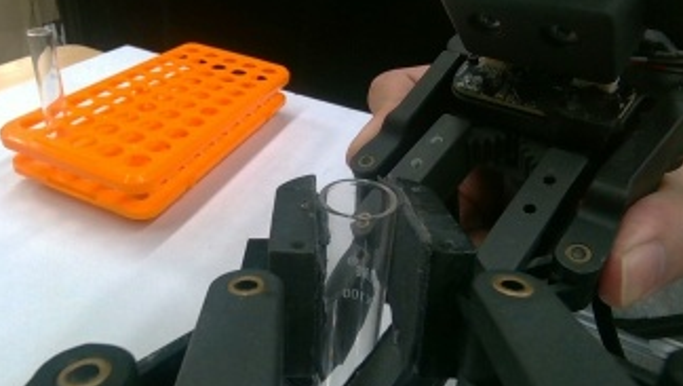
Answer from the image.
Report the depth value at the surface at (557, 127).
[A] 0.124 m
[B] 0.060 m
A

how about the surface at (216, 1), is it farther than 0.9 m from the camera
[A] No
[B] Yes
B

Is the surface at (435, 357) nearer to the point the photo was taken from than the surface at (547, 228)?
[A] No
[B] Yes
B

i need the depth for the surface at (637, 287)
[A] 0.111 m
[B] 0.450 m
[C] 0.223 m
[D] 0.906 m
A

distance from camera to the surface at (369, 53)?
[A] 1.078 m
[B] 0.555 m
A

What's the depth to the surface at (9, 110)?
[A] 0.255 m
[B] 0.410 m
B

What's the 3D distance the surface at (216, 1) to the surface at (435, 357)?
[A] 2.740 m
[B] 1.287 m
B

